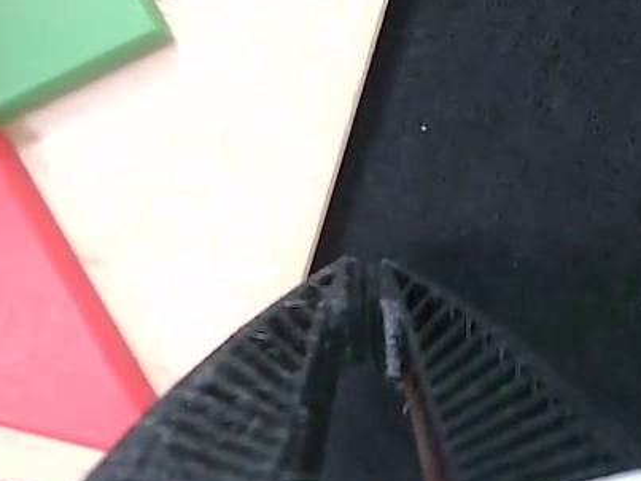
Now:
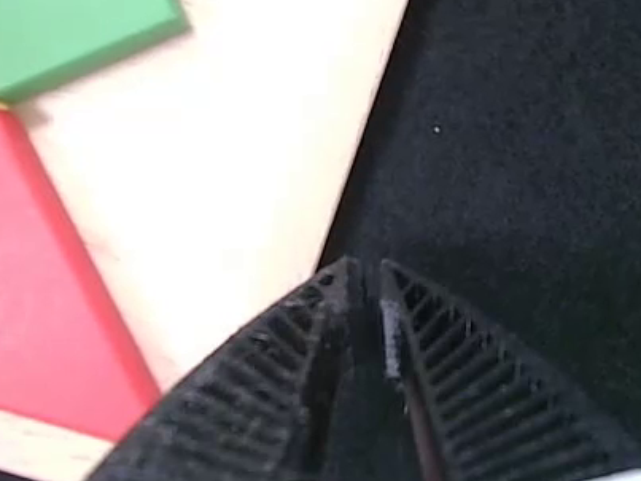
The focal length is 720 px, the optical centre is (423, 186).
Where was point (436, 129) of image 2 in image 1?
[423, 128]
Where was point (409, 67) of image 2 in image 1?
[392, 67]
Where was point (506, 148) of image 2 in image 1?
[493, 143]
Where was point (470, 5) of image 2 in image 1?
[450, 1]
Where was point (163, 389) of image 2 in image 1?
[159, 393]
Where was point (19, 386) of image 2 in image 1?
[19, 402]
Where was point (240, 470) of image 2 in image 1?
on the gripper
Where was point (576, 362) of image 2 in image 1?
[575, 354]
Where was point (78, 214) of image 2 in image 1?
[69, 229]
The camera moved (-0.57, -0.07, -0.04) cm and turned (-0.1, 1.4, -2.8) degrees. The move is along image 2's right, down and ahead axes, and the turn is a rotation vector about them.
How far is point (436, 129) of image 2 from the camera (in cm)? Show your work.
In image 1: (423, 128)
Lens distortion: small
Corrected for the turn = (423, 128) rotated by (0.1, -1.4, 2.8) degrees = (408, 126)
Disparity in x = 408 - 436 = -28 px
Pixels from centre = 408 - 423 = -15 px
Depth = (focal length × move right - pixels from centre × move ahead) / disparity = (720 × (-0.57) - (-15) × (-0.04)) / (-28) = (-410.4 - 0.6) / (-28) = -411 / (-28) = 14.7 cm
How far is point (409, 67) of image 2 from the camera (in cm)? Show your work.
In image 1: (392, 67)
Lens distortion: small
Corrected for the turn = (392, 67) rotated by (0.1, -1.4, 2.8) degrees = (380, 64)
Disparity in x = 380 - 409 = -29 px
Pixels from centre = 380 - 423 = -43 px
Depth = (focal length × move right - pixels from centre × move ahead) / disparity = (720 × (-0.57) - (-43) × (-0.04)) / (-29) = (-410.4 - 1.72) / (-29) = -412.12 / (-29) = 14.2 cm
